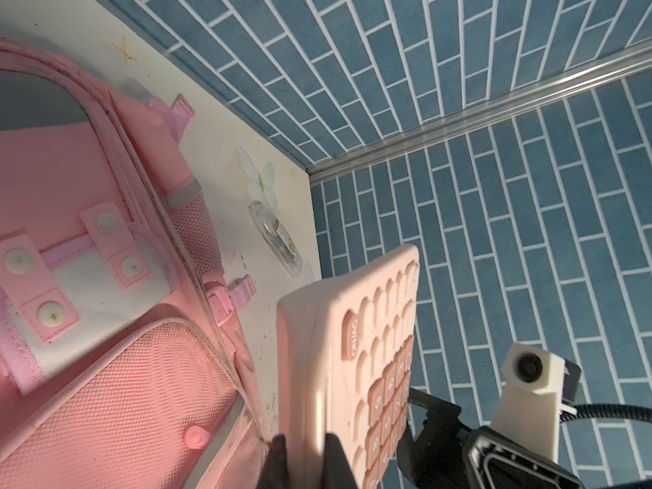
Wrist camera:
Is the spot at x=65, y=97 in excess of 50cm from the lens?

no

Is the spot at x=133, y=117 in excess of 50cm from the lens?

no

Is the spot at x=266, y=171 in excess of 35cm from the lens?

yes

Is the spot at x=220, y=266 in excess of 15cm from the lens?

yes

Is the spot at x=607, y=231 in excess of 80cm from the lens?

no

Is the spot at x=89, y=230 in excess of 30cm from the lens?

no

